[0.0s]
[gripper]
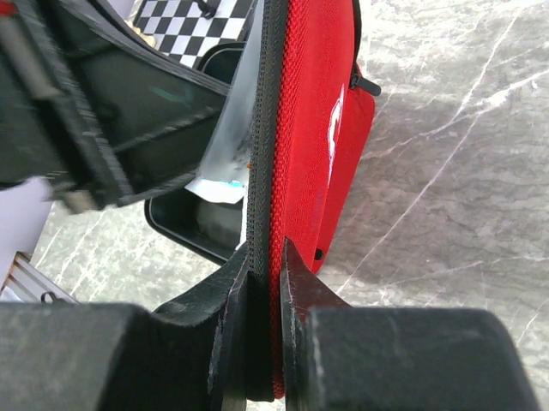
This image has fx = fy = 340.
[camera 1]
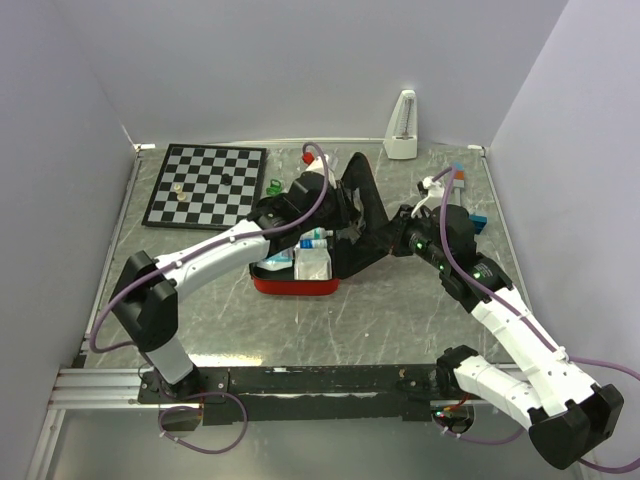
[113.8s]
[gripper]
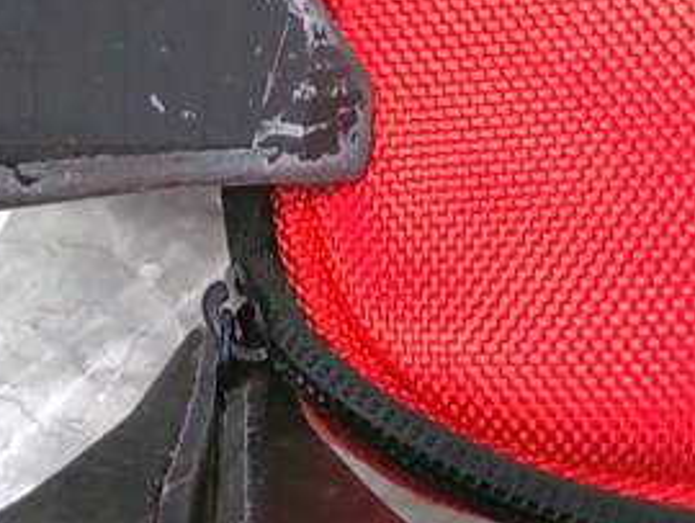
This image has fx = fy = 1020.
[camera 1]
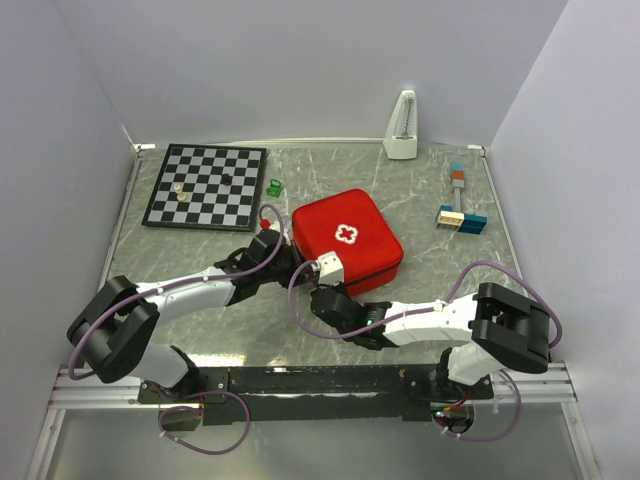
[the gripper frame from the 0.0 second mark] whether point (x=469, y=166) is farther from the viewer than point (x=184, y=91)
Yes
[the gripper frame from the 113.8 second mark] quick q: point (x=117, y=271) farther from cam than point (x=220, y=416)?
Yes
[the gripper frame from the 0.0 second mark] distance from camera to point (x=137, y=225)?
552 mm
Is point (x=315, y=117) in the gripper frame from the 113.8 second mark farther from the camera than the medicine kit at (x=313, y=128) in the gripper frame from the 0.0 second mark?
No
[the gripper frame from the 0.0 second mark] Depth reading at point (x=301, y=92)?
121 mm
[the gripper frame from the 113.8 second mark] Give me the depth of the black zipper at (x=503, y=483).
112 mm
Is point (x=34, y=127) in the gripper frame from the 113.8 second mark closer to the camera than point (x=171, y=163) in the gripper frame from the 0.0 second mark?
Yes
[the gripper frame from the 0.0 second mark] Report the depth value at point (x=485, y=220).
320 mm
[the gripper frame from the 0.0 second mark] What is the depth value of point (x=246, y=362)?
107 mm
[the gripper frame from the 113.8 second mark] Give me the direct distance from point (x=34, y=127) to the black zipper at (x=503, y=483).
62 mm
